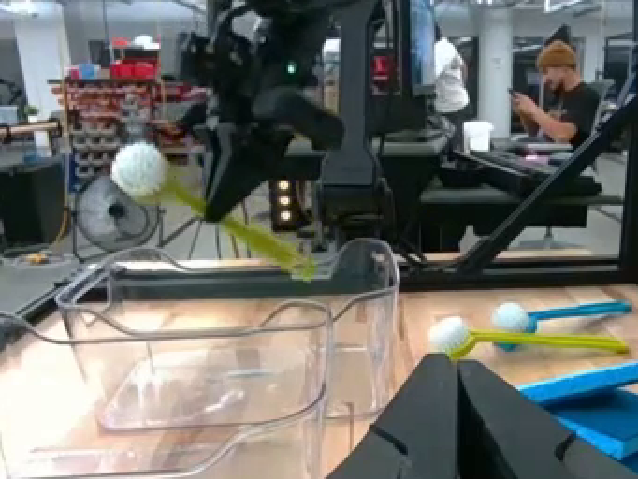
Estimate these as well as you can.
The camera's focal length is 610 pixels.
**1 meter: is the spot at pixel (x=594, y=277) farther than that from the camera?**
No

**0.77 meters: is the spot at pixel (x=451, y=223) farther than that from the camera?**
Yes

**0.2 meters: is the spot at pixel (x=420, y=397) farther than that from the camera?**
No

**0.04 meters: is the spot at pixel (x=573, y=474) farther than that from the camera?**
Yes

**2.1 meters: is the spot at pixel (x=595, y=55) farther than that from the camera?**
Yes

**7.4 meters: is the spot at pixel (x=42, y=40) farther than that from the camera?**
No

